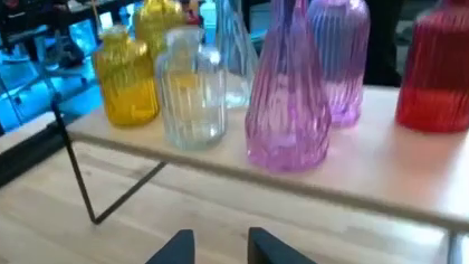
If you had to nudge the ribbed pink vase at (287, 121) into the gripper's reach, which direction, right or left, in the camera frame would you nudge it? -> left
After rotating the picture a whole turn, is the ribbed pink vase at (287, 121) on the left or right of the red vase at (459, 28)? -> left
